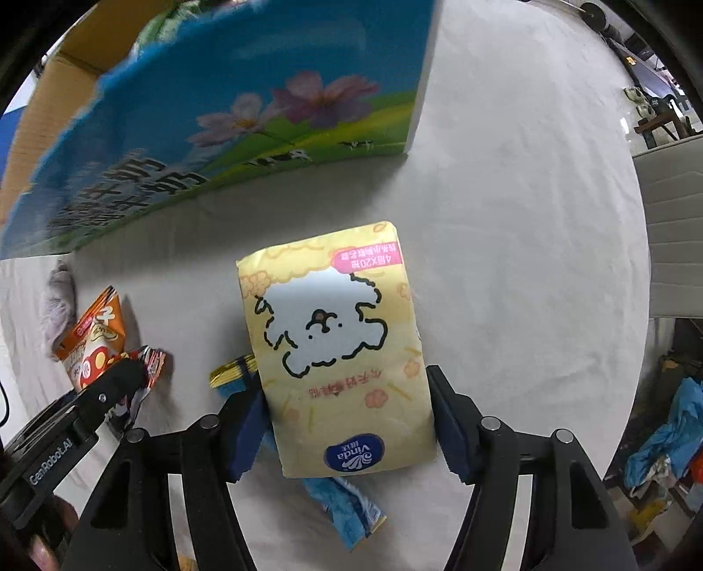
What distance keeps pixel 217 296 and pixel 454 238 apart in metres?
0.135

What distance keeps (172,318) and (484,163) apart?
0.212 metres

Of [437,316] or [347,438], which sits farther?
[437,316]

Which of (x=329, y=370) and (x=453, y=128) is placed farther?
(x=453, y=128)

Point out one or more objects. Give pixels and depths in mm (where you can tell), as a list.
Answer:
- white tablecloth (505,264): 129 mm
- yellow Vinda tissue pack (334,347): 86 mm
- white chair (672,220)

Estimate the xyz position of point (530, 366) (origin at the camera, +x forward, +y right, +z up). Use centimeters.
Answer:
(13.2, 10.7, -4.0)

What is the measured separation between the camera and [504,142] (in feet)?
0.399

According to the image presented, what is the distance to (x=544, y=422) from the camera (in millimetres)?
134

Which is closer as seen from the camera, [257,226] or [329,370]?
[329,370]

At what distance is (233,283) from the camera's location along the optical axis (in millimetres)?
144

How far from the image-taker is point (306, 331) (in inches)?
3.45

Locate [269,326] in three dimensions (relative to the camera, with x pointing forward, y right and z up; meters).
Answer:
(0.089, -0.027, -0.009)

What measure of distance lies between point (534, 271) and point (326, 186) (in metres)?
0.125

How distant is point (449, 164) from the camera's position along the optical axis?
12.8 centimetres

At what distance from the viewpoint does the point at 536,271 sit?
0.128 metres

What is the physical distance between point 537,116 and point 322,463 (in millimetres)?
225

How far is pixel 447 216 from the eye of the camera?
0.131 metres

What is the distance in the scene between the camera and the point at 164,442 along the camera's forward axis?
0.197 ft
